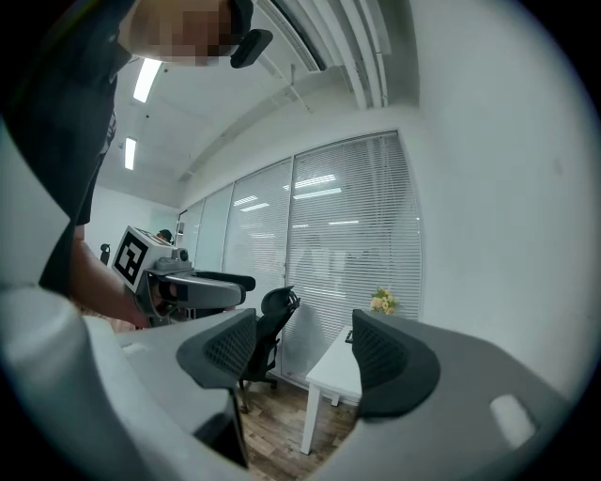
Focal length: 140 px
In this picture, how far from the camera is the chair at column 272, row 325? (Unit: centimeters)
87.0 centimeters
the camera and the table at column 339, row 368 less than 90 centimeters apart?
Yes
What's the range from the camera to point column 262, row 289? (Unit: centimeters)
146.6 centimeters
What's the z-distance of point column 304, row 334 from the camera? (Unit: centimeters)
114.1 centimeters
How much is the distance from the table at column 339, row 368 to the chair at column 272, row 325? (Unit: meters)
0.529 meters
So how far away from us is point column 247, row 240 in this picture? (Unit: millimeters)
1727 millimeters
